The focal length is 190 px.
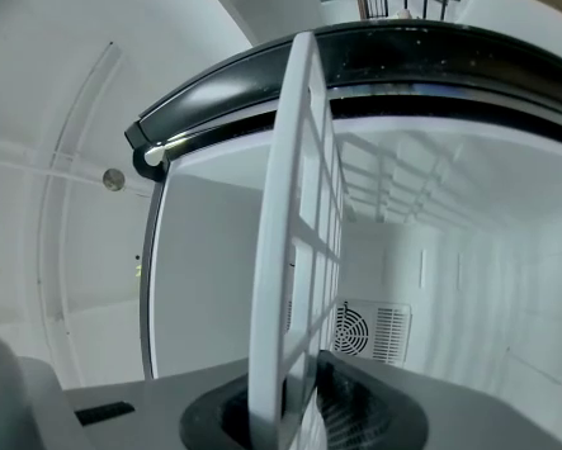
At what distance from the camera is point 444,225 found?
208 mm

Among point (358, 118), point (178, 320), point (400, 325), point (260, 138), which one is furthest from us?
point (400, 325)

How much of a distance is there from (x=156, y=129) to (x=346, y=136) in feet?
0.506

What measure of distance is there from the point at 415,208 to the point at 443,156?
96 mm

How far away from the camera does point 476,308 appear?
178 mm

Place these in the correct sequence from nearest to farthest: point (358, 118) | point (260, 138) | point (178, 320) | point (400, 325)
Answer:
point (358, 118) < point (260, 138) < point (178, 320) < point (400, 325)

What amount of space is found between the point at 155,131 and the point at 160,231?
89 mm

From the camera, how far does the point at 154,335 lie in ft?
0.481

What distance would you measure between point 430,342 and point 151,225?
0.389 metres

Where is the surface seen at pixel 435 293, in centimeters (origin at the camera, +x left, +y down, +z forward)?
(-22.5, 9.4, 21.2)

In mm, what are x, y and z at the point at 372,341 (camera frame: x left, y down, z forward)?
(-134, 172, 229)

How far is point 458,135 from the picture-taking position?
0.264 ft

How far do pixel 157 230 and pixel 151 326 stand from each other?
9.0 centimetres

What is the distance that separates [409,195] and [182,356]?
0.927 ft

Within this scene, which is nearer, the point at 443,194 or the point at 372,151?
the point at 372,151

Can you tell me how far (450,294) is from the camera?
20.2cm

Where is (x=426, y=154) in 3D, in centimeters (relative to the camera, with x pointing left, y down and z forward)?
(-9.4, -5.1, 10.4)

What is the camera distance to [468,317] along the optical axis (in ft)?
0.591

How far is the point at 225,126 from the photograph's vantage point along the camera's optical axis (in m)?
0.152

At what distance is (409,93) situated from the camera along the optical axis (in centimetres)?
8.9

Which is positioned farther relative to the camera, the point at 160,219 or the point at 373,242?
the point at 373,242

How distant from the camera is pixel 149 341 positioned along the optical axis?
14.7cm

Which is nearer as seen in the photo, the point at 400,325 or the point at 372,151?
the point at 372,151
